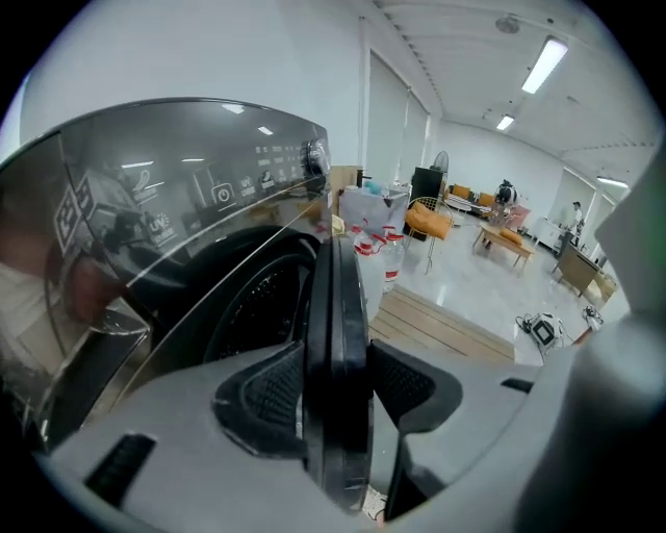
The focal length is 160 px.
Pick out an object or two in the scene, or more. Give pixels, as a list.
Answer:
- door (338, 302)

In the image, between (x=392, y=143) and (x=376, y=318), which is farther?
(x=392, y=143)

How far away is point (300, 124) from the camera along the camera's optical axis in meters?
0.174

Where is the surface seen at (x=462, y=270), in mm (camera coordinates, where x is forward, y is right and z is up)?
(1741, 1697, -91)

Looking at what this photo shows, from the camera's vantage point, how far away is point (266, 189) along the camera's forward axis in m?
0.145

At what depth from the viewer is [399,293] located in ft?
4.315

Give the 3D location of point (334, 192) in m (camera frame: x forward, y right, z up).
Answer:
(1.358, 0.004, 0.649)

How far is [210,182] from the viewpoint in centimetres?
8.7

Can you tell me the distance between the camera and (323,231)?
1.085 ft

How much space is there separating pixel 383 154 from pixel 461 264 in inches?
80.92

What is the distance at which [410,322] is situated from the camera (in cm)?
99.9

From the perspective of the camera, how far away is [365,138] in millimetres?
1364

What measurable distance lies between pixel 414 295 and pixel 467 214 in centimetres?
461.0

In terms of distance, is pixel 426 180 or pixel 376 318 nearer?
pixel 376 318

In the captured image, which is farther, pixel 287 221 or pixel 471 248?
pixel 471 248

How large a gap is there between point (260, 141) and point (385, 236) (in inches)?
44.98

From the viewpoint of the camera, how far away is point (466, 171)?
3.625 m

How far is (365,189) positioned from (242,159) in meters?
1.572
